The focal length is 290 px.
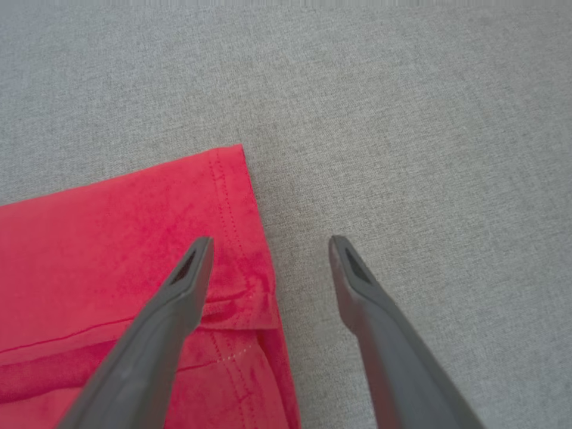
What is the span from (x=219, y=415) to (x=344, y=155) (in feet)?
0.43

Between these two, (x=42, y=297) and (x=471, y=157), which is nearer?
(x=42, y=297)

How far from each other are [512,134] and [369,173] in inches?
3.30

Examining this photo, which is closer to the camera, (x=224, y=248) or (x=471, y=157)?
(x=224, y=248)

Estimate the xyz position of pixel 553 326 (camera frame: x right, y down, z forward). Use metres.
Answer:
(0.125, 0.052, 0.133)

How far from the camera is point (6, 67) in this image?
0.630ft

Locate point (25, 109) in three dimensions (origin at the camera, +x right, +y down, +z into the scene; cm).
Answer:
(-16.5, -6.6, 17.6)

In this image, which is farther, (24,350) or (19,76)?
(19,76)

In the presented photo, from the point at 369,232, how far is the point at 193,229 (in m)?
0.08

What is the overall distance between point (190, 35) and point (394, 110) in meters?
0.14

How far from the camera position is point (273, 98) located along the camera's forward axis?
0.17 m

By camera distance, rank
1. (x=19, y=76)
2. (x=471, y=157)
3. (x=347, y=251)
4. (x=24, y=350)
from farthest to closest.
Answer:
(x=19, y=76) → (x=471, y=157) → (x=24, y=350) → (x=347, y=251)

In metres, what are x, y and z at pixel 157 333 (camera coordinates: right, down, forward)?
(-0.030, 0.028, 0.067)

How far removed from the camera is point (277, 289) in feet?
0.46

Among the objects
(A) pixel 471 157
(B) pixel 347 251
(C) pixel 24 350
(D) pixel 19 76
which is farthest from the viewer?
(D) pixel 19 76

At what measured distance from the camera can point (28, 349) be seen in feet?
0.40

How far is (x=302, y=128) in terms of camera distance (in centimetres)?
16.1

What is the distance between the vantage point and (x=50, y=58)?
7.51 inches

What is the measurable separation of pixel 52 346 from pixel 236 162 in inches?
4.54

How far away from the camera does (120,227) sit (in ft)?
0.44

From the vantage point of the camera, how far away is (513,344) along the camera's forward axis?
0.435ft

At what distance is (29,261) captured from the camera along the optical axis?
0.437ft

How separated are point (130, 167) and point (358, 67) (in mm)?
144
